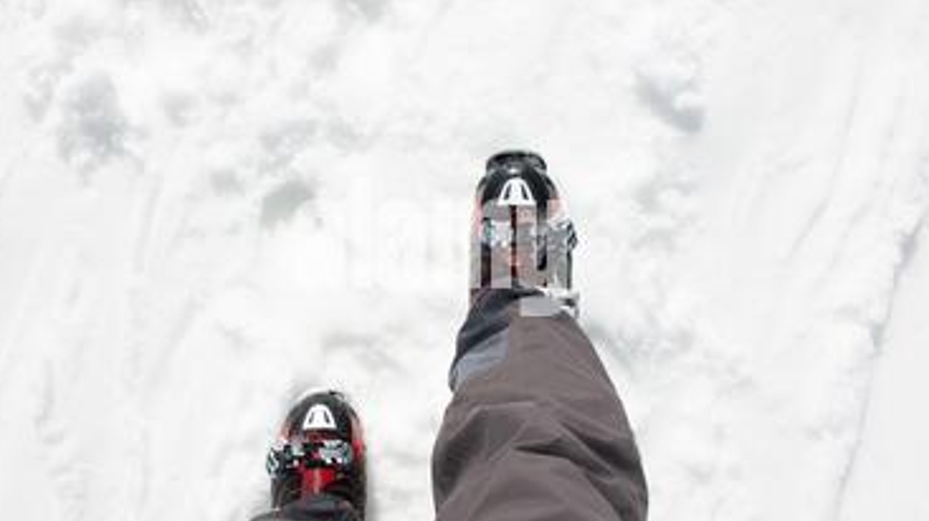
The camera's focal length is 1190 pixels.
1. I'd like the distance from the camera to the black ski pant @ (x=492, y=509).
102 cm
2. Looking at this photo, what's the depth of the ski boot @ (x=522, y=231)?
136 cm
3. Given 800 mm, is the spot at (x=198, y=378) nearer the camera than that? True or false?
False
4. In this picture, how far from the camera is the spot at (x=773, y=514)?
134 cm
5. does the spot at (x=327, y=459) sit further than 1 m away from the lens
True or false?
True
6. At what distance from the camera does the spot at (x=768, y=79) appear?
139 cm
